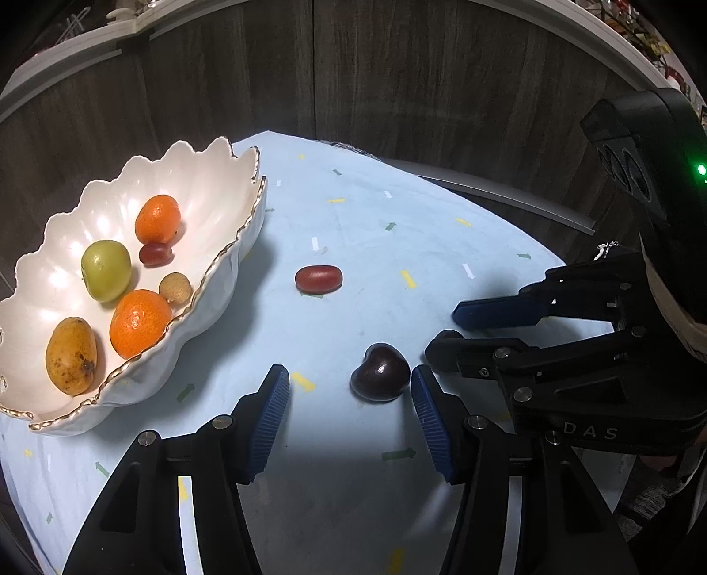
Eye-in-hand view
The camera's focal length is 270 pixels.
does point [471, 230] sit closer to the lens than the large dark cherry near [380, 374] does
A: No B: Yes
A

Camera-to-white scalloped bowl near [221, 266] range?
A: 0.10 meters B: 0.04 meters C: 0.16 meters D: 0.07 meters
A

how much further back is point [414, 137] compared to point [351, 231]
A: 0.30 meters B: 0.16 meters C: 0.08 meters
B

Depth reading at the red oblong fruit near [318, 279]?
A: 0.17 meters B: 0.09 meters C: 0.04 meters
A

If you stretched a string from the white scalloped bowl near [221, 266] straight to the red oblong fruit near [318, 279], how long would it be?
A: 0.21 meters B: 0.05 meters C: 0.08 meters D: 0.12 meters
C

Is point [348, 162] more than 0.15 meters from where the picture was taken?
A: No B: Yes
B

